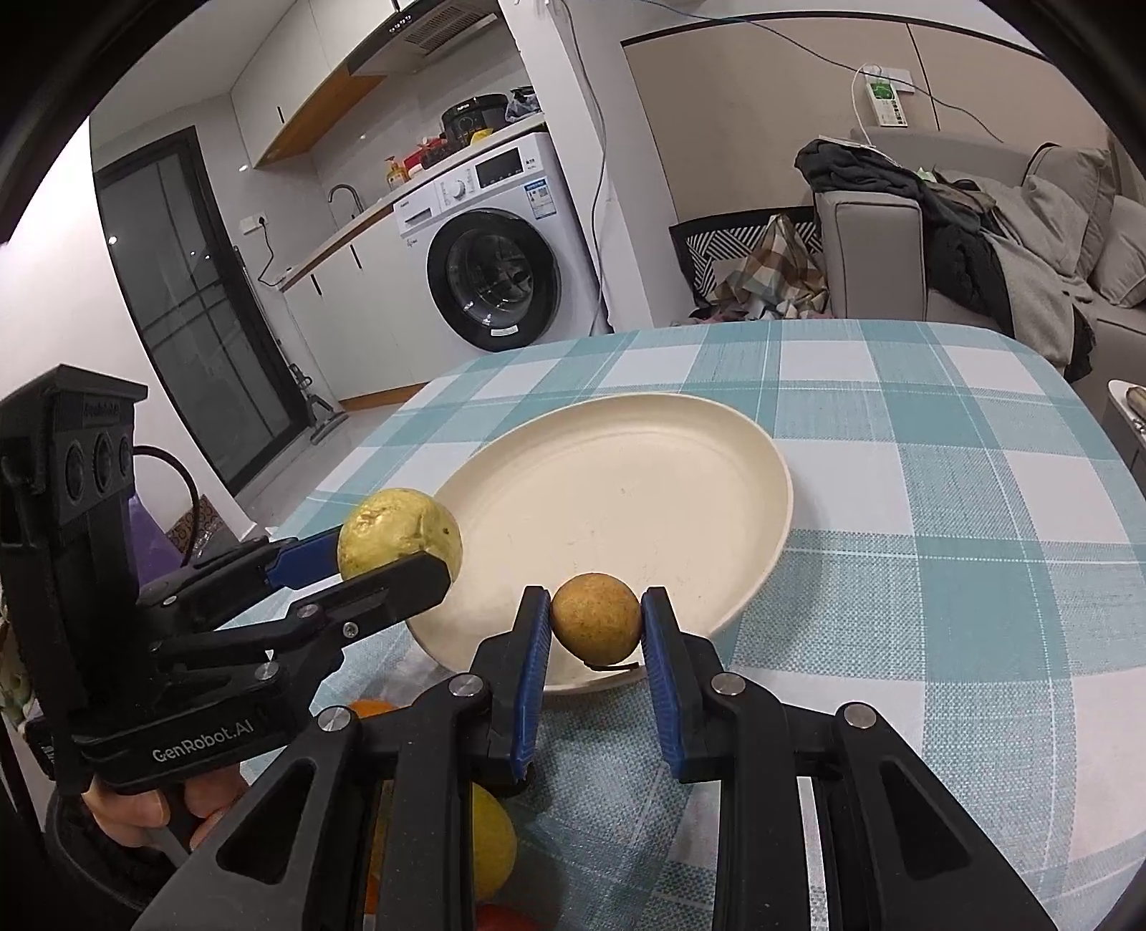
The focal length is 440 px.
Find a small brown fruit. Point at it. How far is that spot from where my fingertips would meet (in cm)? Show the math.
Where the fingertips would meet: pixel (597, 615), depth ≈ 12.9 cm
Small brown fruit: pixel (594, 615), depth ≈ 10.8 cm
Forward = object depth − fingertip depth = 10.8 − 12.9 = -2.1 cm
Right of the fingertips ≈ -0.1 cm
Down from the fingertips ≈ -0.6 cm
Distance = √(forward² + right² + down²) = √((-2.1)² + (-0.1)² + (-0.6)²) = 2.2 cm
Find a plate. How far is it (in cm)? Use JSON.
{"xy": [646, 489], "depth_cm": 23.2}
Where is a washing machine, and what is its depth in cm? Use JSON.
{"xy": [491, 230], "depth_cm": 107.3}
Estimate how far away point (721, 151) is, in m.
1.133
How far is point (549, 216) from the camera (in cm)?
102.7
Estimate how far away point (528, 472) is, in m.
0.271
